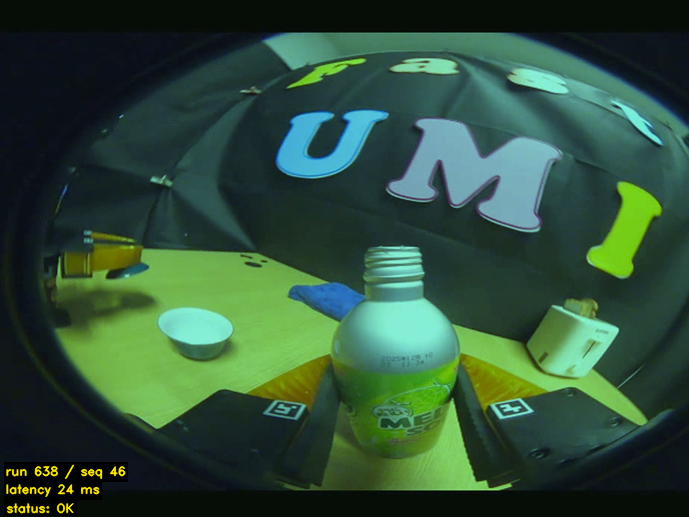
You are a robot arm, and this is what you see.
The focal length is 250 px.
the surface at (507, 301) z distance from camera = 47 cm
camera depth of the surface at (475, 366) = 10 cm
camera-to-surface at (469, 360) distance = 11 cm
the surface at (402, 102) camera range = 51 cm
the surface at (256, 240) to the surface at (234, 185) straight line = 26 cm
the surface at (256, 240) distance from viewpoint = 80 cm
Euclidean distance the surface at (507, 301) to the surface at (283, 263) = 67 cm
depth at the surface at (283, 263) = 76 cm
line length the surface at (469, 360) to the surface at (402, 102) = 69 cm
